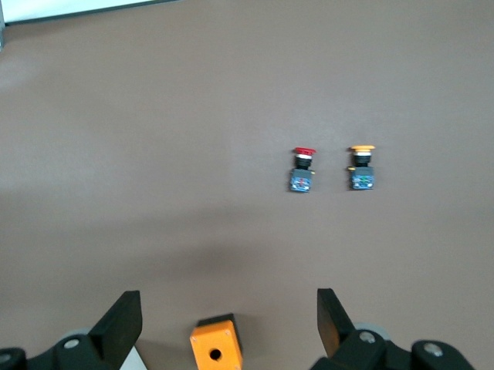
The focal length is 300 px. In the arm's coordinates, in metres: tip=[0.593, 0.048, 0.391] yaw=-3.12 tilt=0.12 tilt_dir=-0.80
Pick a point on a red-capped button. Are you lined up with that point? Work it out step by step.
Red-capped button: pixel (302, 169)
Spot straight below the gripper: (258, 211)
Offset right in the picture ≈ 0.081 m
Offset up in the picture ≈ 0.076 m
Picture right, in the arm's axes = (cos(yaw), sin(yaw)) = (cos(-3.12), sin(-3.12)) = (-1.000, -0.022)
Picture up, in the arm's axes = (-sin(yaw), cos(yaw)) = (0.022, -1.000)
Move = offset right * picture right + offset up * picture up = 0.081 * (-1.000, -0.022) + 0.076 * (0.022, -1.000) = (-0.079, -0.078) m
Target = tip + move = (0.593, 0.048) + (-0.079, -0.078) = (0.514, -0.030) m
Length of the move = sqrt((-0.079)^2 + (-0.078)^2) = 0.111 m
Lined up (within 0.02 m)? 0.111 >= 0.02, so no
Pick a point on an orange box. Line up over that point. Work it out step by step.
Orange box: pixel (214, 348)
Spot straight below the gripper: (258, 211)
Offset right in the picture ≈ -0.075 m
Offset up in the picture ≈ -0.228 m
Picture right, in the arm's axes = (cos(yaw), sin(yaw)) = (cos(-3.12), sin(-3.12)) = (-1.000, -0.022)
Picture up, in the arm's axes = (-sin(yaw), cos(yaw)) = (0.022, -1.000)
Move = offset right * picture right + offset up * picture up = -0.075 * (-1.000, -0.022) + (-0.228) * (0.022, -1.000) = (0.070, 0.230) m
Target = tip + move = (0.593, 0.048) + (0.070, 0.230) = (0.663, 0.278) m
Length of the move = sqrt(0.070^2 + 0.230^2) = 0.240 m
Lined up before moving (within 0.02 m)? 0.240 >= 0.02, so no
